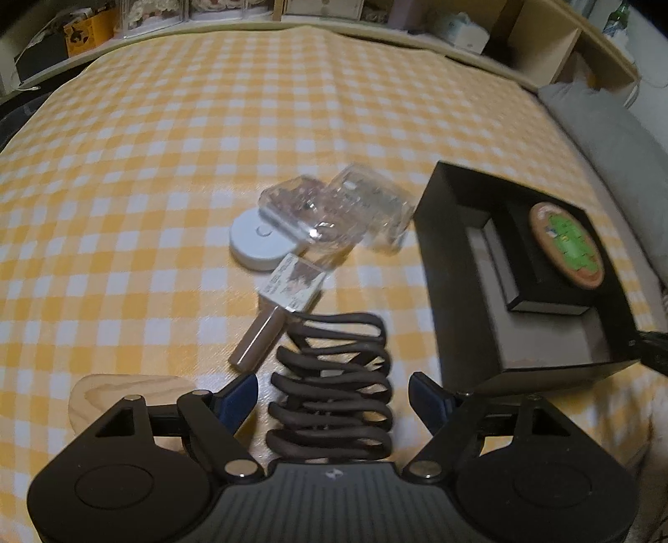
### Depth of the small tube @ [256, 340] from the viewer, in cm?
18.3 cm

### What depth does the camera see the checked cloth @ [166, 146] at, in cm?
25.7 cm

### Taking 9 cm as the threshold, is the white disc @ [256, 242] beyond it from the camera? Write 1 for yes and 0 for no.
1

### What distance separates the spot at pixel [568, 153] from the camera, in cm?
43.8 cm

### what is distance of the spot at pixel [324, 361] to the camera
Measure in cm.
14.7 cm

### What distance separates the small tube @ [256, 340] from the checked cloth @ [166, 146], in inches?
9.2 in

